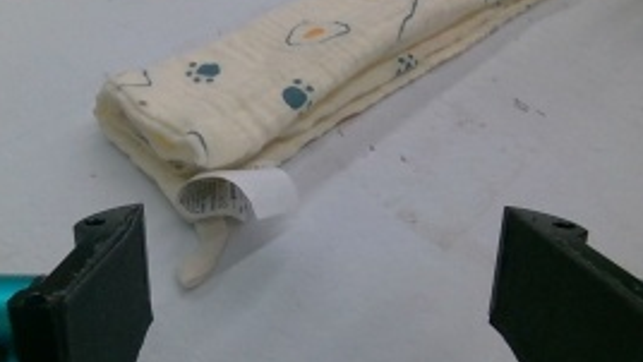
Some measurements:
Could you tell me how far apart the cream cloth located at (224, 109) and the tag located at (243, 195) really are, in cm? 3.8 centimeters.
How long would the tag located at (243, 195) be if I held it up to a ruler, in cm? 4.3 centimeters.
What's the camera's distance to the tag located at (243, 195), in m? 0.184 meters.
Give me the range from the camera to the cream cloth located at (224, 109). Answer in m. 0.200 meters.
